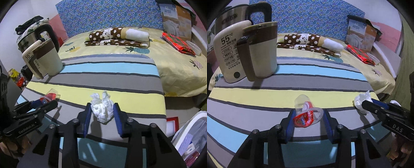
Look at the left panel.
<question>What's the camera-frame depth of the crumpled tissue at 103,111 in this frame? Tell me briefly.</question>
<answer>Somewhere near 0.112 meters.</answer>
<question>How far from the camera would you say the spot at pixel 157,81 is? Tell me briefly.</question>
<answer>0.166 meters from the camera.</answer>
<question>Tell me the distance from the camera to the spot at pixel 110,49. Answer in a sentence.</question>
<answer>The depth is 0.483 meters.</answer>
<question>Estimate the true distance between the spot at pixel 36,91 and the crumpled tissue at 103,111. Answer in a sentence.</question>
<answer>The distance is about 0.314 meters.</answer>
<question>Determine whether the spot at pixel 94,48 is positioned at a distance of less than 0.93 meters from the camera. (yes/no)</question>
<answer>Yes.</answer>
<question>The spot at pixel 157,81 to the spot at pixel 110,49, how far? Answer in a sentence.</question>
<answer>It's about 0.396 meters.</answer>
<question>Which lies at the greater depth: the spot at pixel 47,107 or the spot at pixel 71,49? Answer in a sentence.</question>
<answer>The spot at pixel 71,49 is further.</answer>
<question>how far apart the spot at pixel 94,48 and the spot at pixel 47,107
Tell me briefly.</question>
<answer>Straight line: 0.558 meters.</answer>
